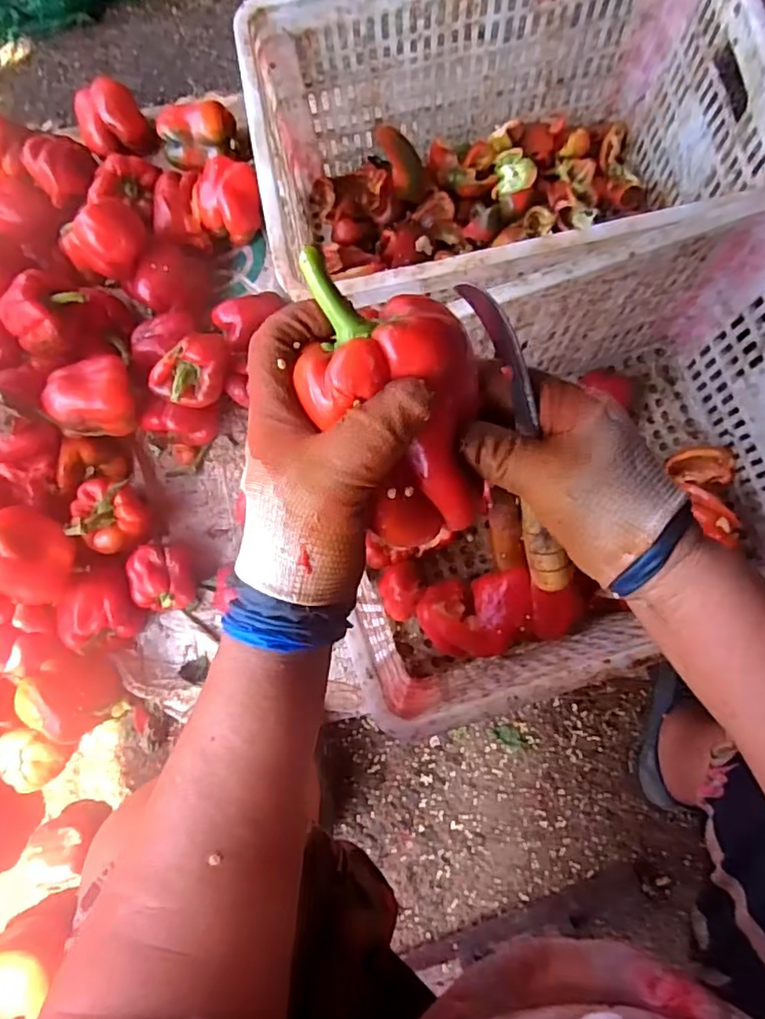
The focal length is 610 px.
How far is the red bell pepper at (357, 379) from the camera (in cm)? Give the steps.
Endpoints: (305, 247), (470, 527)
Actual size ~ 15.4 cm
Size in pixels = sqrt((470 - 305)**2 + (527 - 247)**2) = 325 px
Distance = focal length * actual size / size in pixels = 610 * 15.4 / 325 = 28.9 cm
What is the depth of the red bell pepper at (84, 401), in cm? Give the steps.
Endpoints: (41, 399), (136, 400)
Actual size ~ 11.9 cm
Size in pixels = sqrt((136 - 41)**2 + (400 - 399)**2) = 95 px
Distance = focal length * actual size / size in pixels = 610 * 11.9 / 95 = 76.4 cm
